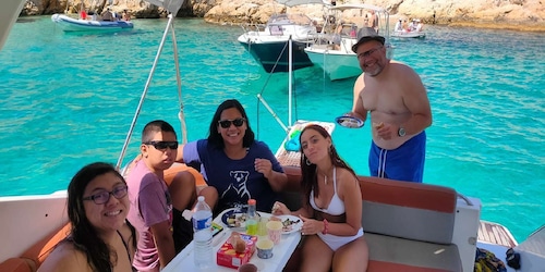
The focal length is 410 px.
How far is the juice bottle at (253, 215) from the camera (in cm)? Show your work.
Edges: (254, 199), (250, 235)
Actual size ≈ 20.4 cm
Size in the image = √((254 − 250)² + (235 − 199)²) = 36 px
Distance from the camera = focal length × actual size ÷ size in the image = 410 × 20.4 ÷ 36 = 232.3 cm
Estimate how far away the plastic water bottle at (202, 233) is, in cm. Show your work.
Edges: (201, 195), (203, 271)
Actual size ≈ 36.9 cm
Size in the image = √((203 − 201)² + (271 − 195)²) = 76 px
Distance from the camera = focal length × actual size ÷ size in the image = 410 × 36.9 ÷ 76 = 199.1 cm
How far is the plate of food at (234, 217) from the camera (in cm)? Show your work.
Edges: (221, 217), (246, 217)
Actual size ≈ 14.5 cm
Size in the image = 246 − 221 = 25 px
Distance from the camera = focal length × actual size ÷ size in the image = 410 × 14.5 ÷ 25 = 237.8 cm
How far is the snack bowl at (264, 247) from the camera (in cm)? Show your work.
Edges: (264, 237), (264, 259)
Actual size ≈ 10.9 cm
Size in the image = 259 − 237 = 22 px
Distance from the camera = focal length × actual size ÷ size in the image = 410 × 10.9 ÷ 22 = 203.1 cm
